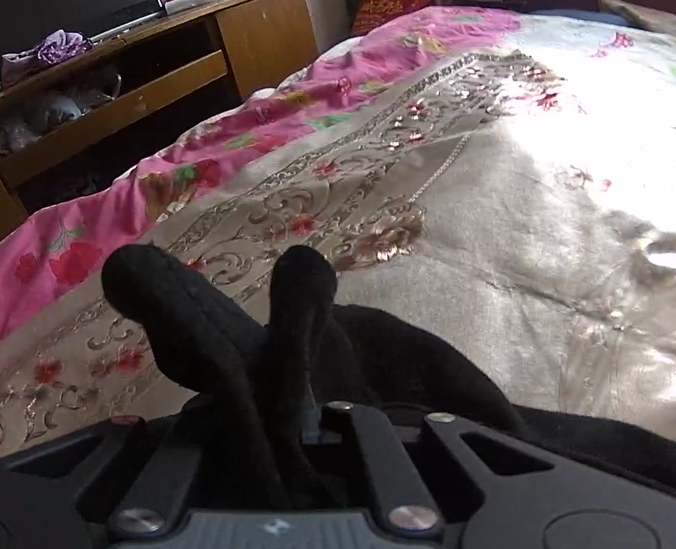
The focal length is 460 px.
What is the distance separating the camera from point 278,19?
46.16 inches

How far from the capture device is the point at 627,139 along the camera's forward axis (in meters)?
0.417

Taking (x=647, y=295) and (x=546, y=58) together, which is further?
(x=546, y=58)

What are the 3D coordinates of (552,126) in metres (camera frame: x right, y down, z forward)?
(0.239, -0.158, 0.449)

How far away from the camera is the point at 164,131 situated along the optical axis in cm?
106.2

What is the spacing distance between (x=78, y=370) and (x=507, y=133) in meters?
0.445

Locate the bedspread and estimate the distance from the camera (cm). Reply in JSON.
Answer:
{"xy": [532, 230], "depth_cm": 31.9}

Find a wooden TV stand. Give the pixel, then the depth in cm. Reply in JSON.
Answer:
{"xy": [64, 118], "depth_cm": 83.9}

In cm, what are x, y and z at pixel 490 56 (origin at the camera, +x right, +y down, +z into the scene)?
(26.6, -36.1, 68.9)

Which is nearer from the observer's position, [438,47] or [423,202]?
[423,202]

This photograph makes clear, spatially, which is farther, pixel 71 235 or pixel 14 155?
pixel 14 155

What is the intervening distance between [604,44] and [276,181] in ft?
2.448

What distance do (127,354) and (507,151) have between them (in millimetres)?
369

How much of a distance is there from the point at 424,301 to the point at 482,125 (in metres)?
0.261

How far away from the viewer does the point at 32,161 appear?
0.790m

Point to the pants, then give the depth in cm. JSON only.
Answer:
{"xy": [220, 329], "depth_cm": 8.8}

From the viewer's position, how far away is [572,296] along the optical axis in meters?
0.266

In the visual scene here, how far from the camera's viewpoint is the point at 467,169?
0.389 metres

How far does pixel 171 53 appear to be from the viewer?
1.067m

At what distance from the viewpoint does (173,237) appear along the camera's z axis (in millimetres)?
426
